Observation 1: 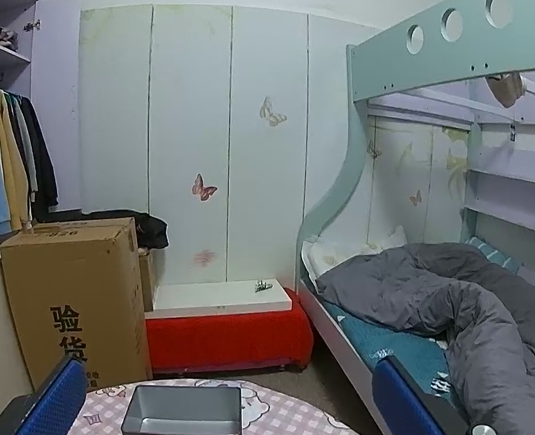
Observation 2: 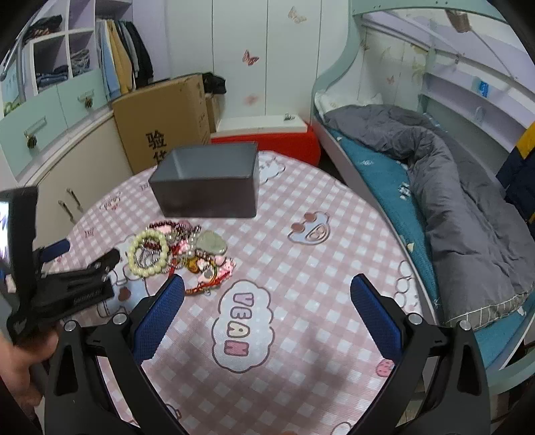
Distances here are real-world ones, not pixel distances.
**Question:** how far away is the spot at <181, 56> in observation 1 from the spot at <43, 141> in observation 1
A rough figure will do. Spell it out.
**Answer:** seventy-seven centimetres

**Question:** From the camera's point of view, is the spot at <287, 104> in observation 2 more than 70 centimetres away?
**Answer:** yes

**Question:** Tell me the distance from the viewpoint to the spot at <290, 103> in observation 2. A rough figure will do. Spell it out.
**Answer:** one hundred forty-seven centimetres

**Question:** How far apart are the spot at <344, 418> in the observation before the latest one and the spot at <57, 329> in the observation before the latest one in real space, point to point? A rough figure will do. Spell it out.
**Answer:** one hundred twenty centimetres

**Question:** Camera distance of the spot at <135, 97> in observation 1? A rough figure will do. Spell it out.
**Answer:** one hundred fifty-eight centimetres

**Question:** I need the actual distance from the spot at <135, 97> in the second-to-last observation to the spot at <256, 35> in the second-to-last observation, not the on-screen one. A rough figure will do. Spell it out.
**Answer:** sixty-eight centimetres

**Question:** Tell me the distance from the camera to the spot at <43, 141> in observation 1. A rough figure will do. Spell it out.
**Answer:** one hundred thirty-five centimetres

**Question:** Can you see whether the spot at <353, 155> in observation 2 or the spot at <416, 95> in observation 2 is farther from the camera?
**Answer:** the spot at <416, 95> in observation 2

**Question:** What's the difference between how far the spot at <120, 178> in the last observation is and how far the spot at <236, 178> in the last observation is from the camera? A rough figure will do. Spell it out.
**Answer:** sixty-six centimetres

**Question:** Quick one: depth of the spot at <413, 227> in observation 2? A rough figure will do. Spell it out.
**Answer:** sixty-two centimetres

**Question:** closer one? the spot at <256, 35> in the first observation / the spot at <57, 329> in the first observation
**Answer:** the spot at <57, 329> in the first observation

